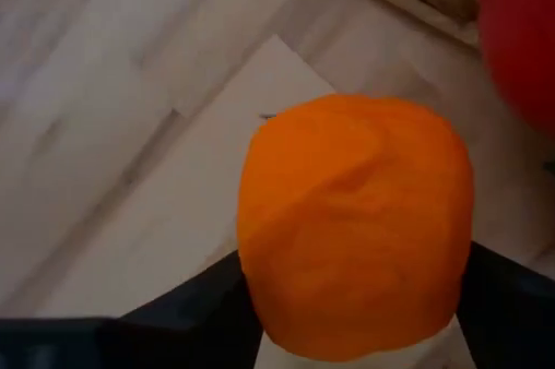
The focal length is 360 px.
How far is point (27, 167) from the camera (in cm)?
15.7
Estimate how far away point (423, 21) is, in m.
0.131
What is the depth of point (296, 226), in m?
0.077
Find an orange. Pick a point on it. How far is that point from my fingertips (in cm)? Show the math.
Where the fingertips would meet: pixel (363, 256), depth: about 11.0 cm
Orange: pixel (355, 223), depth: about 7.7 cm
Forward = object depth - fingertip depth = 7.7 - 11.0 = -3.3 cm
Right of the fingertips: about -0.5 cm
Down from the fingertips: about -1.3 cm
Total distance = sqrt(forward^2 + right^2 + down^2) = sqrt((-3.3)^2 + (-0.5)^2 + (-1.3)^2) = 3.6 cm
